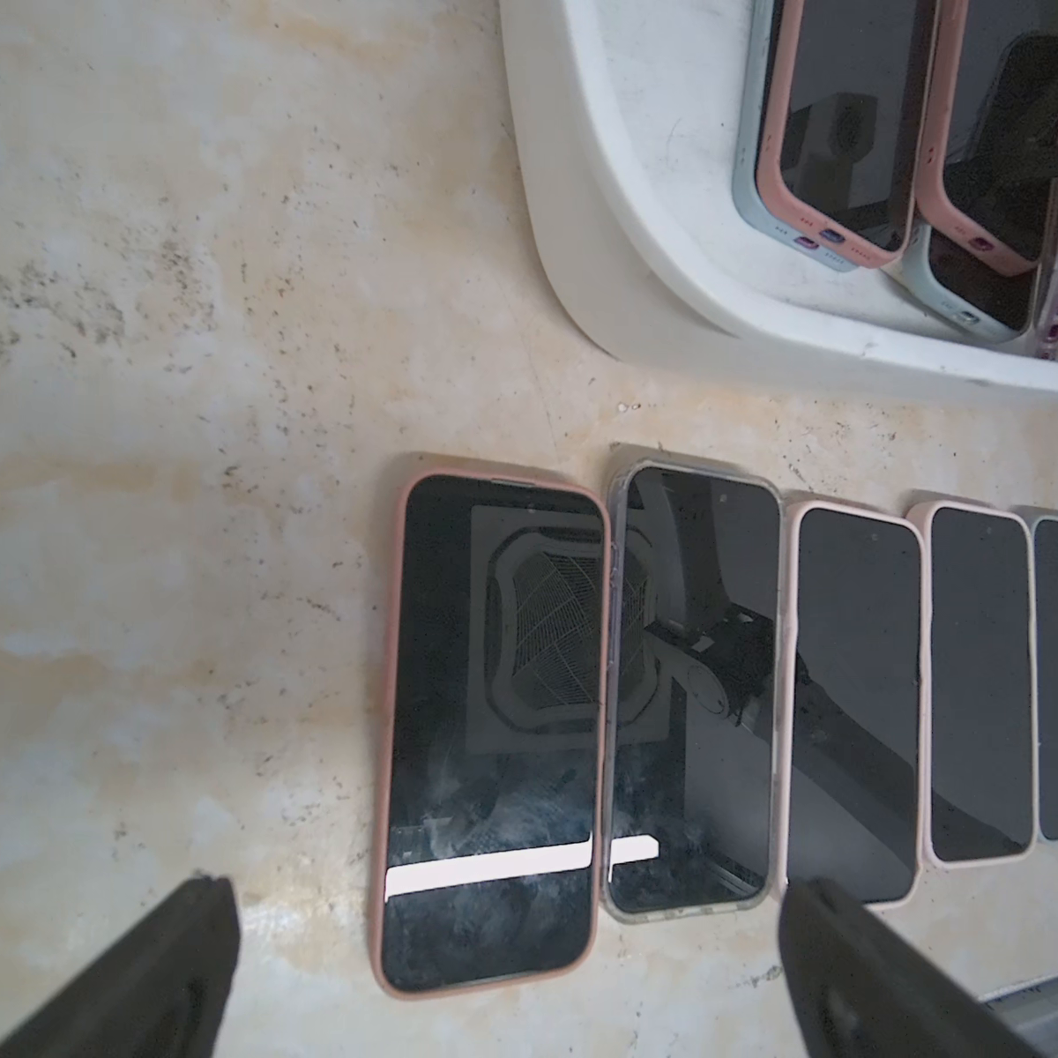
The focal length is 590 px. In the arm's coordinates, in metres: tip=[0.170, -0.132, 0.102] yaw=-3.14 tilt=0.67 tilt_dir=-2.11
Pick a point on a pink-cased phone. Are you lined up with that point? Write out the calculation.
Pink-cased phone: at (443, 468)
Spot straight below the gripper: (379, 765)
Gap right in the picture ≈ 0.018 m
Gap up in the picture ≈ 0.082 m
Picture right, in the arm's axes = (cos(yaw), sin(yaw)) = (cos(-3.14), sin(-3.14)) = (-1.000, -0.002)
Picture up, in the arm's axes = (-sin(yaw), cos(yaw)) = (0.002, -1.000)
Move = gap right × picture right + gap up × picture up = 0.018 × (-1.000, -0.002) + 0.082 × (0.002, -1.000) = (-0.018, -0.082) m
Goal = tip + move = (0.170, -0.132) + (-0.018, -0.082) = (0.152, -0.214) m
Distance to move = √((-0.018)² + (-0.082)²) = 0.084 m
Lined up (within 0.02 m)? 0.084 ≥ 0.02, so no
